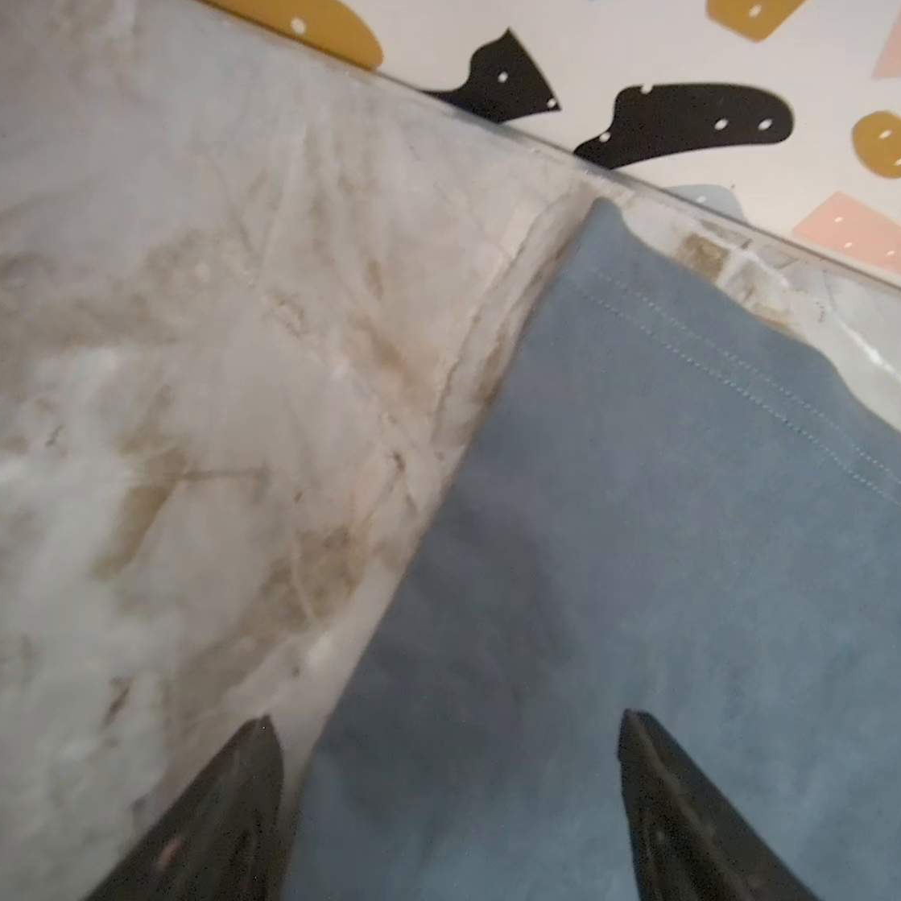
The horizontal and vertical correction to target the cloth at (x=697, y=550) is 6.0 cm right and 0.8 cm up.
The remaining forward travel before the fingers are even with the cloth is 4.3 cm.
